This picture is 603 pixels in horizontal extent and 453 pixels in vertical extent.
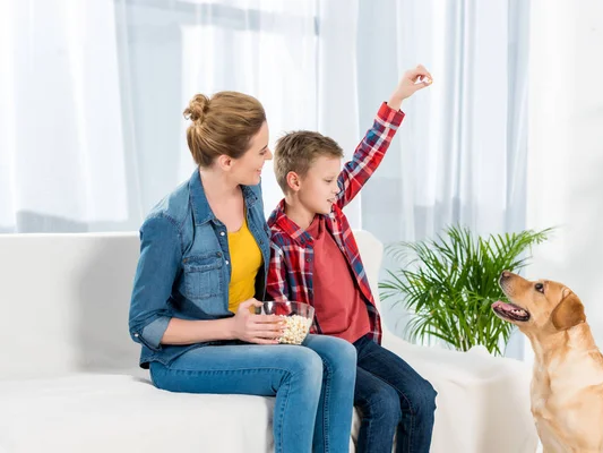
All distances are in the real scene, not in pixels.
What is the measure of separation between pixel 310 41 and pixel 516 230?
57.3 inches

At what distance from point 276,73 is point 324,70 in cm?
22

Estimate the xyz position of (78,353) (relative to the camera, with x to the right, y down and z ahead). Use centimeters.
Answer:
(-57, 33, 224)

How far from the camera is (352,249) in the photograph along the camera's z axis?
2245 mm

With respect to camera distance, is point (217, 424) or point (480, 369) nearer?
point (217, 424)

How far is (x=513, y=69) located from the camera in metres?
3.99

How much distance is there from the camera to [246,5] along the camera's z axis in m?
3.04

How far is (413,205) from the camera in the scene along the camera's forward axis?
3.71 meters

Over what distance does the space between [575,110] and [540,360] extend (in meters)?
1.90

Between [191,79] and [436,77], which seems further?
[436,77]

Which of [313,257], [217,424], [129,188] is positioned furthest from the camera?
[129,188]

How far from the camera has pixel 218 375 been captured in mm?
1851

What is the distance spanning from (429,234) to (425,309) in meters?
0.45

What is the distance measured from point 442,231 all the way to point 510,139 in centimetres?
59

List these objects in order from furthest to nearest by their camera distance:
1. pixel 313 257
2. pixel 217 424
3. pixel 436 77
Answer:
pixel 436 77 > pixel 313 257 > pixel 217 424

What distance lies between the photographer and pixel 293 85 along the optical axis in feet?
10.5

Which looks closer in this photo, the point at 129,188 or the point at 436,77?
the point at 129,188

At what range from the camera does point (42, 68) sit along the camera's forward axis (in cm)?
260

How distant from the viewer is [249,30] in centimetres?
306

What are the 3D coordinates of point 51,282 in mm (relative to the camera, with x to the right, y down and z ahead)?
(-631, 141, 2204)

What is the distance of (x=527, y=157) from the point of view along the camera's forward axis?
13.1ft

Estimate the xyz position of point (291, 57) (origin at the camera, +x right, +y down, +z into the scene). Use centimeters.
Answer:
(-4, -61, 318)

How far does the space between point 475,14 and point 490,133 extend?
20.5 inches
